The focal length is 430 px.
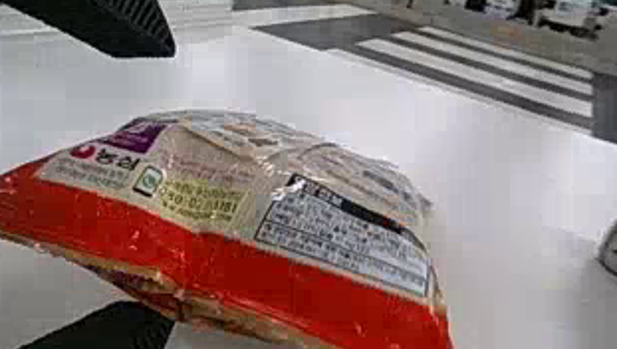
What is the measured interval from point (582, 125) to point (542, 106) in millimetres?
389

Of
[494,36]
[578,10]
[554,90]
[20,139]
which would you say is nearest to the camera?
[20,139]

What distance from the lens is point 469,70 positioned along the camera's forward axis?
4.12m

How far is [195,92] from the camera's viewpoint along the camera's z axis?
461 millimetres

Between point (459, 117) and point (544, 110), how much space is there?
332.8 centimetres

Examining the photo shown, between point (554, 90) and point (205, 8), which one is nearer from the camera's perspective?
point (205, 8)

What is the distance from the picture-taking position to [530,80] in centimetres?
421.7

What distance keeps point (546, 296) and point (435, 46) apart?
16.607 feet

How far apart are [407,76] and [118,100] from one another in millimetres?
3384

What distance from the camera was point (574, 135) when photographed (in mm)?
530

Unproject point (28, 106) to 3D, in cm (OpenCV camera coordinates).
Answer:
(-23.3, -5.7, 37.1)

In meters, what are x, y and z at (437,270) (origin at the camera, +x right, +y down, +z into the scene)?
(0.081, 0.060, 0.265)

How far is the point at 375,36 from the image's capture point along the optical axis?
4.75 m

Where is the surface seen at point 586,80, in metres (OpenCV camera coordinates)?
(3.161, -1.075, 4.696)

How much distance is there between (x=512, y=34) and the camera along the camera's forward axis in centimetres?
622.7

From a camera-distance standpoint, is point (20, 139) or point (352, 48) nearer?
point (20, 139)

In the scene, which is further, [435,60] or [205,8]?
[435,60]

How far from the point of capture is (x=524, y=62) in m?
4.94

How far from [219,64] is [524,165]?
0.38 m

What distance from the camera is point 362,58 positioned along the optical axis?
3.81 m

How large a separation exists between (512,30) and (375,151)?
23.087 ft

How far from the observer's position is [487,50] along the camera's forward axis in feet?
17.13

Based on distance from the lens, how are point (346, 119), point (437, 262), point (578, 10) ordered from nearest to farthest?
point (437, 262)
point (346, 119)
point (578, 10)
